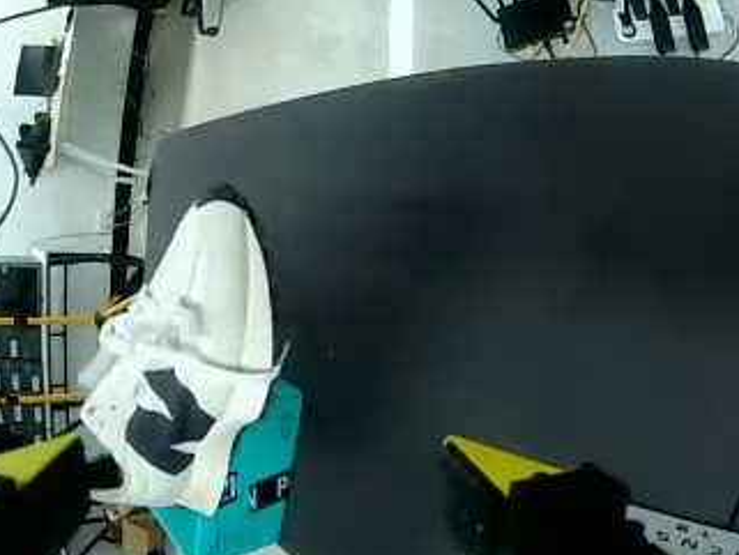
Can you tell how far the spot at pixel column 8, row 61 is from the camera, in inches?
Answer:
~88.4 in
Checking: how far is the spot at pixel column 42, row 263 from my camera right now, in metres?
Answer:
~2.416 m
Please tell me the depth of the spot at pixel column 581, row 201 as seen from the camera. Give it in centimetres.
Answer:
~41.1 cm
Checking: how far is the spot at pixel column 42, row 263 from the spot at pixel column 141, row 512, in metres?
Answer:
~1.782 m
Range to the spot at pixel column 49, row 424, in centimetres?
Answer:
~245.3 cm
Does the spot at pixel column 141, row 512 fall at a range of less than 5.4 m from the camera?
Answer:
Yes
